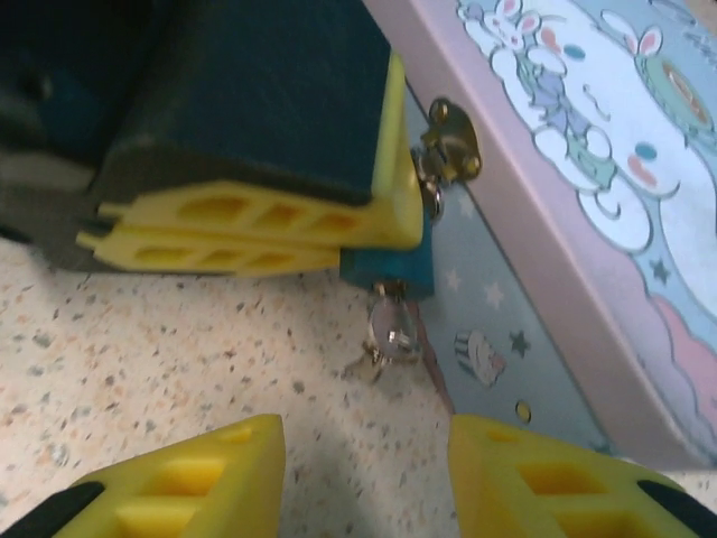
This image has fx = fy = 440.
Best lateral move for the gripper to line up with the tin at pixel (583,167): right.
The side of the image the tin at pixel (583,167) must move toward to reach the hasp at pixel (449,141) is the left.
